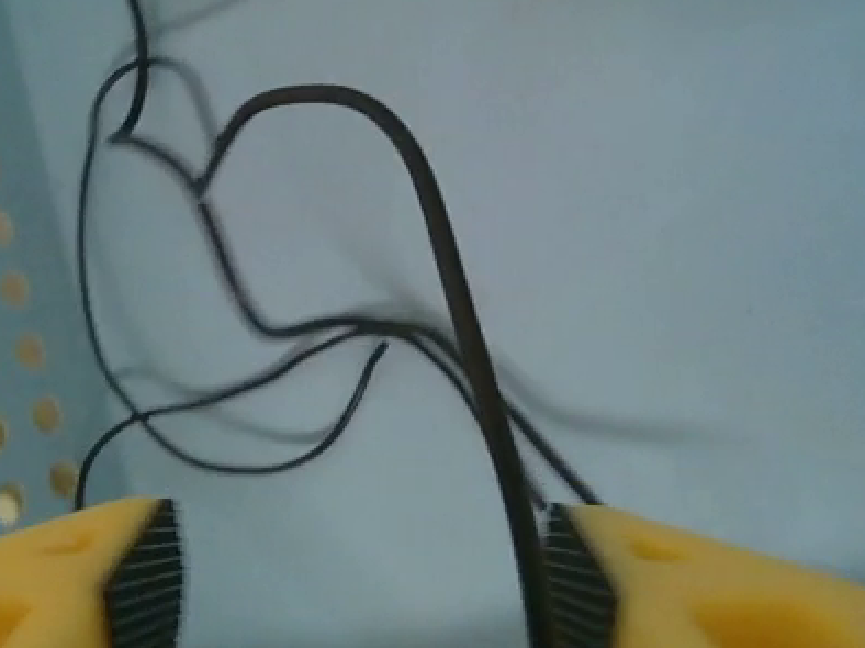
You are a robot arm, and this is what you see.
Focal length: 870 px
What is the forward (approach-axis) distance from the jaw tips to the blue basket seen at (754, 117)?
about 3 inches

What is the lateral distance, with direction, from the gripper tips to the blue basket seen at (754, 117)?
3 inches right

